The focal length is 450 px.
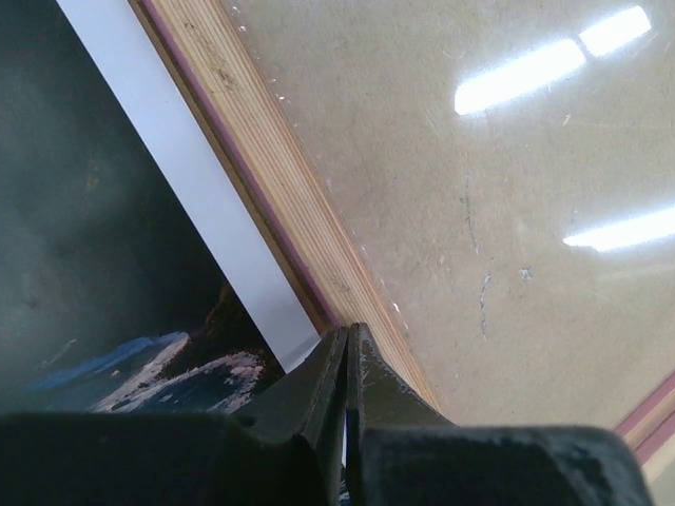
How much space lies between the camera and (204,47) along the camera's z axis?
0.13m

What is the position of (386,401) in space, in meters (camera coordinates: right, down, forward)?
(0.009, 0.028, 0.084)

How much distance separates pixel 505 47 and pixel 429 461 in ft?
0.61

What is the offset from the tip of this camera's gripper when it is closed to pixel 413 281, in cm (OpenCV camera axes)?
(2.6, -1.5, 3.0)

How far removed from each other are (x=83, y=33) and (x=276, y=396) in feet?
0.35

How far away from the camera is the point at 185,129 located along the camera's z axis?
132 millimetres

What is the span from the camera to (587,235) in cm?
20.6

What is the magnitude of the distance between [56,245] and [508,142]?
0.540 feet

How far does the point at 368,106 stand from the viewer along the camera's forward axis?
0.16m

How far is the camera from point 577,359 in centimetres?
21.6

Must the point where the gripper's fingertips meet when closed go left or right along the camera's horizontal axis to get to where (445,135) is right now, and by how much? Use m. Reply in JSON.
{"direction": "right", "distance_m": 0.038}

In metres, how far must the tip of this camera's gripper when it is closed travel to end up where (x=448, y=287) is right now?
0.06

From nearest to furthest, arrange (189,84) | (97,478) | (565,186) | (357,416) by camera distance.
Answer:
(97,478)
(357,416)
(189,84)
(565,186)

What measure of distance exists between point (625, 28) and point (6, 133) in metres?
0.24

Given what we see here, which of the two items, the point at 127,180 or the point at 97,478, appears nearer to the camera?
the point at 97,478

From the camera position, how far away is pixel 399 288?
0.578ft

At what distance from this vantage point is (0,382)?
135mm

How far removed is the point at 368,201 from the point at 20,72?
4.20 inches

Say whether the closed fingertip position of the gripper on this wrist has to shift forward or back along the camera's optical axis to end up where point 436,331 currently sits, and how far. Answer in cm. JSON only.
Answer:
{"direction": "forward", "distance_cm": 3.7}

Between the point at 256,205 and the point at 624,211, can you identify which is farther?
the point at 624,211

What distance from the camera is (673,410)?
23.3 centimetres

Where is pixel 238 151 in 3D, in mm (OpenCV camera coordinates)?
(-28, -29, 133)

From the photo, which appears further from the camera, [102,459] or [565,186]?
[565,186]

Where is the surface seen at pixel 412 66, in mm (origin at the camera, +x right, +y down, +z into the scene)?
(28, -68, 165)

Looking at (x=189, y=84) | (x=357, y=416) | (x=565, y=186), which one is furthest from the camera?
(x=565, y=186)

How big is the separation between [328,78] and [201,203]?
2.41 inches

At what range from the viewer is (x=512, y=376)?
0.664 ft
